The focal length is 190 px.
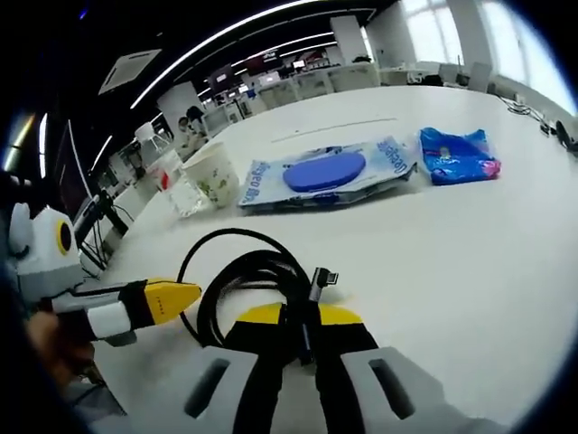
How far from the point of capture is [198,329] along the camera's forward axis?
0.398 ft

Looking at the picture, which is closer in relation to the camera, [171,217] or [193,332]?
[193,332]

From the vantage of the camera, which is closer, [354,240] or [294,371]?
[294,371]

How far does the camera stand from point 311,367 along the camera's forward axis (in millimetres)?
95

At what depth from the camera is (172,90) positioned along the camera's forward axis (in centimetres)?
377.5

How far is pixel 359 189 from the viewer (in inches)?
7.06

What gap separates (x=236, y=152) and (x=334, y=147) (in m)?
0.302

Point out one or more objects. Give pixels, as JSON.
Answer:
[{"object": "coiled black cable", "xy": [258, 289]}]

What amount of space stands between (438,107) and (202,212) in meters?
0.640

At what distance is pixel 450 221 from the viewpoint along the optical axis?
0.439 feet

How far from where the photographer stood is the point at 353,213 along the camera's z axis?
0.182m

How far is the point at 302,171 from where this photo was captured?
24.6cm

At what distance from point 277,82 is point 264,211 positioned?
183.3 centimetres

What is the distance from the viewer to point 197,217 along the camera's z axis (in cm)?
28.2

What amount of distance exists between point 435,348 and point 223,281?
0.174 m

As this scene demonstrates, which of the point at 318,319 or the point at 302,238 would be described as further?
the point at 302,238

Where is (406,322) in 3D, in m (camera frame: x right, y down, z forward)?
(0.072, 0.067, 0.096)

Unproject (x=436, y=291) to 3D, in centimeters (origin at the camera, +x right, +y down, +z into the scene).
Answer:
(9.9, 5.0, 10.1)
